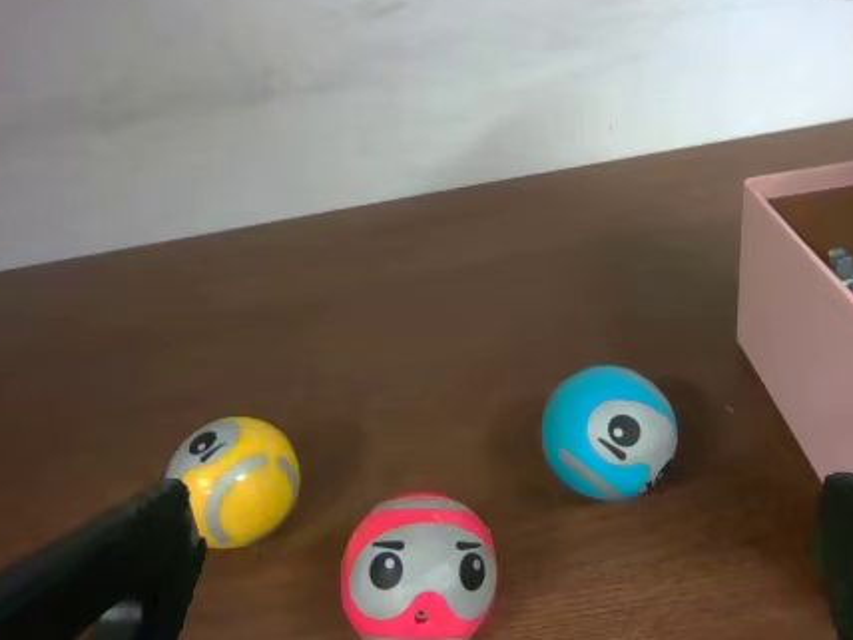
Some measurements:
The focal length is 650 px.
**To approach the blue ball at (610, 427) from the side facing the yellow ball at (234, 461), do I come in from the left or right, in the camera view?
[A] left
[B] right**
A

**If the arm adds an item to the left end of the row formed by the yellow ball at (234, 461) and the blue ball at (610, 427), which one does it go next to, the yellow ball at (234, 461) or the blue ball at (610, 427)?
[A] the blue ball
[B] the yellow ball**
B

